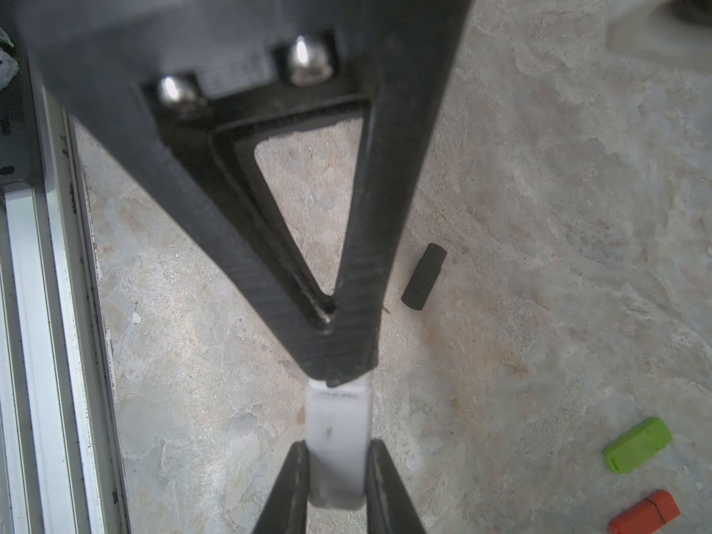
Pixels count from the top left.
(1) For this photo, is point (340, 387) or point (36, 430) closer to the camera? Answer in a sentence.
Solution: Comparing how far point (340, 387) and point (36, 430) are from the camera, the nearer is point (340, 387).
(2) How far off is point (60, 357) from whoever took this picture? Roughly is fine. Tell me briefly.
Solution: The camera is separated from point (60, 357) by 8 inches.
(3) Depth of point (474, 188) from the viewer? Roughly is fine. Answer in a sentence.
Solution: From the look of it, point (474, 188) is 11 inches from the camera.
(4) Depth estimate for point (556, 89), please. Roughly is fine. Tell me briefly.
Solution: Measured from the camera, point (556, 89) is 13 inches away.
